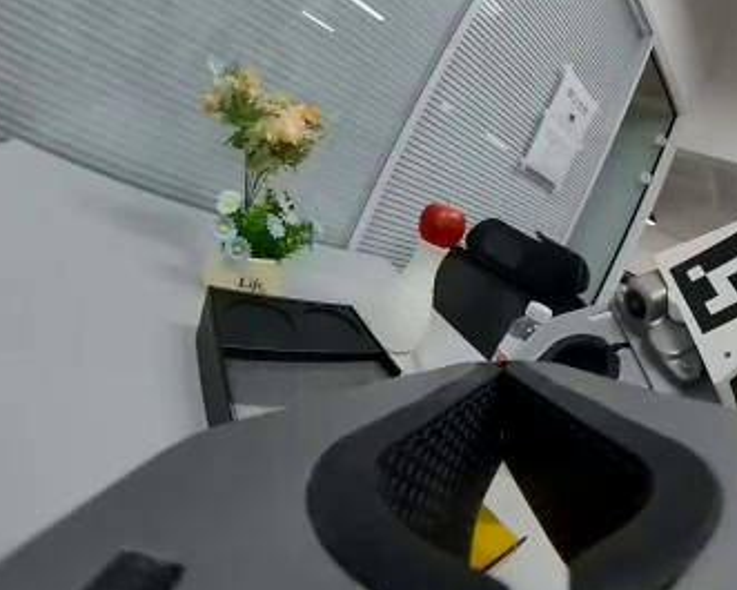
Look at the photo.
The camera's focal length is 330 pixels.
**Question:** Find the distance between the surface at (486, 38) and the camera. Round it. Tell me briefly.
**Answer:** Approximately 82 cm.

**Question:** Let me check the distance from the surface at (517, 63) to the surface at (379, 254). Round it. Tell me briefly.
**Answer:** About 84 cm apart.

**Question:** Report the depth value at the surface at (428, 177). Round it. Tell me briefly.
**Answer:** Roughly 103 cm from the viewpoint.

